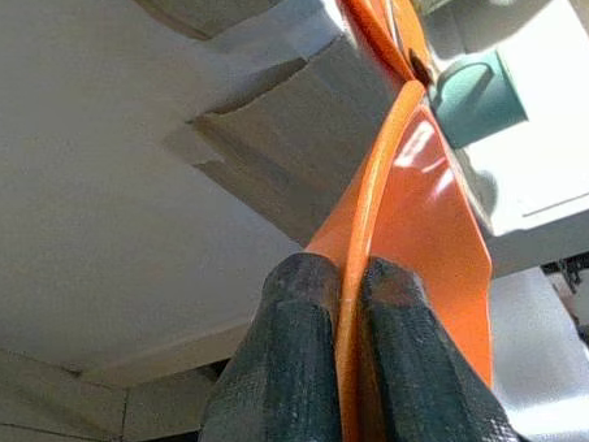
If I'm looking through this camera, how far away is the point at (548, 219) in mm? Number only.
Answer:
603
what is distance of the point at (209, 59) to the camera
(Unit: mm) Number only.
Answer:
402
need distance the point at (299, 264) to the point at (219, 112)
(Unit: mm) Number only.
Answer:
384
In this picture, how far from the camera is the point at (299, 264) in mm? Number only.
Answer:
86
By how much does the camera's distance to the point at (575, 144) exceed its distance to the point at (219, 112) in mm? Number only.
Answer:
172
